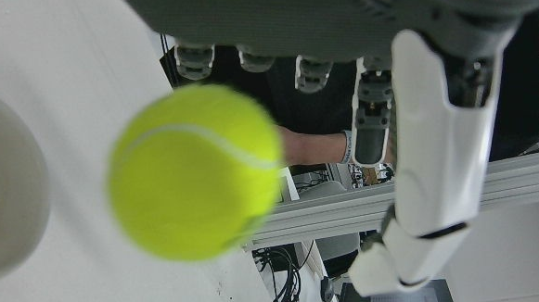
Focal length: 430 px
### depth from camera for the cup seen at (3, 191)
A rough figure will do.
About 25 cm.

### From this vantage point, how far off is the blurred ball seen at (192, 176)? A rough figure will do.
About 13 cm.

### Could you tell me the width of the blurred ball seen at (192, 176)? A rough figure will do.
About 6 cm.

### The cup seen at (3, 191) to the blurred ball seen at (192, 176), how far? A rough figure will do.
About 18 cm.

